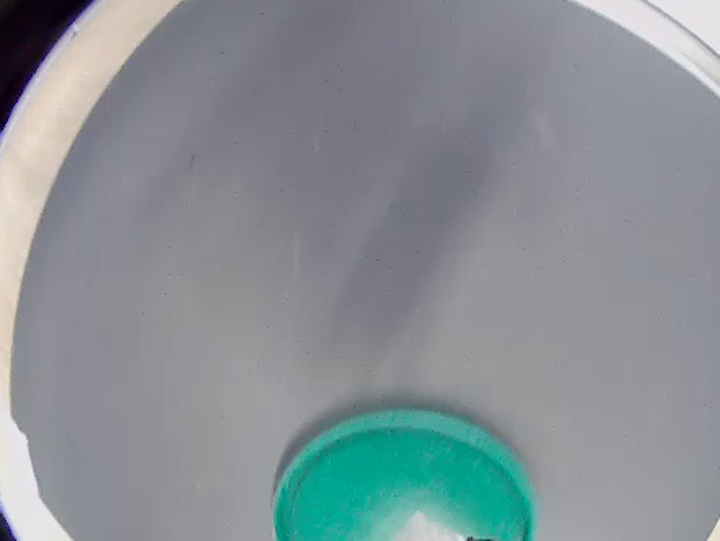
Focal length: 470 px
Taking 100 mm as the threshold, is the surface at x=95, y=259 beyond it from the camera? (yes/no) Yes.
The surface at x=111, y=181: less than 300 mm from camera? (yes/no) Yes.
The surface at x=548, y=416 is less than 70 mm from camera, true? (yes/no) No.
